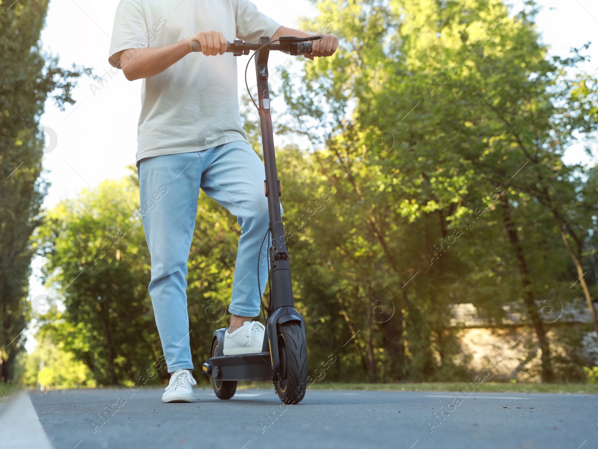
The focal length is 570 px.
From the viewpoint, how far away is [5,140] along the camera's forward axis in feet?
38.5

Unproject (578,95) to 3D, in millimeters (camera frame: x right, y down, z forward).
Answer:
(6675, -3072, 13673)

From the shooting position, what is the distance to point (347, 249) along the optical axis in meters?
21.5

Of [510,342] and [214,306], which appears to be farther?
[214,306]

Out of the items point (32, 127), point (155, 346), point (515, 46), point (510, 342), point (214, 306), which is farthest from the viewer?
point (155, 346)

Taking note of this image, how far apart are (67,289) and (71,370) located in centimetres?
3338

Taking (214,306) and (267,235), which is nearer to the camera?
(267,235)

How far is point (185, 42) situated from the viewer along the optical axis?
9.78ft

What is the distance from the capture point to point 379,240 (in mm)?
21046

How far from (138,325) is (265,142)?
33.5m

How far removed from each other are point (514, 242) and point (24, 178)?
19.3 metres

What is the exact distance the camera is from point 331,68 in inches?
826

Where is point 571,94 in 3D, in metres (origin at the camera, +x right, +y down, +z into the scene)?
(6.55, -3.11, 13.74)

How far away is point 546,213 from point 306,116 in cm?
886

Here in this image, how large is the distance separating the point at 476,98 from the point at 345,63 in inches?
273

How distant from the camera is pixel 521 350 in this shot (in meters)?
19.0

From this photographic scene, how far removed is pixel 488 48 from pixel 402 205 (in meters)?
6.41

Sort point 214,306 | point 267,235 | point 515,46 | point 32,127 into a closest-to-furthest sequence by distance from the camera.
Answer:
point 267,235
point 32,127
point 515,46
point 214,306

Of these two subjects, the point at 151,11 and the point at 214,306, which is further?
the point at 214,306

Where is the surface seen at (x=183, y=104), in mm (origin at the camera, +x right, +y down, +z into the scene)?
(-689, -714, 3411)

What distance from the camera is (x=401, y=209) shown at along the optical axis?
16.9m

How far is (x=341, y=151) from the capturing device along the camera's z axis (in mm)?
20977

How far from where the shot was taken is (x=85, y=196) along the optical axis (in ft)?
147
